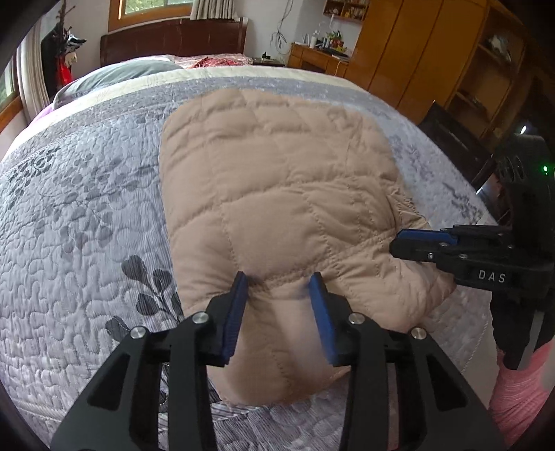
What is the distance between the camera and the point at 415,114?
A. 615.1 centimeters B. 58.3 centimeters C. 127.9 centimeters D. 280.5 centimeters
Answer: C.
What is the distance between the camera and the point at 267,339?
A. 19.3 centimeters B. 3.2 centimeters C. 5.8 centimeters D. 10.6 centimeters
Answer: D.
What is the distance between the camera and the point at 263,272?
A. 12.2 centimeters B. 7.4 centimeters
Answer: A.
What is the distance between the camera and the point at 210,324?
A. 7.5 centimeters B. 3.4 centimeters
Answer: A.
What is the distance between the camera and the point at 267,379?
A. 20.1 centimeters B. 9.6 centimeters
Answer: B.
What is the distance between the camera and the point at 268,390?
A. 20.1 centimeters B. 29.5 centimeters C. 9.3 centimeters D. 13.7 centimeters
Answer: C.
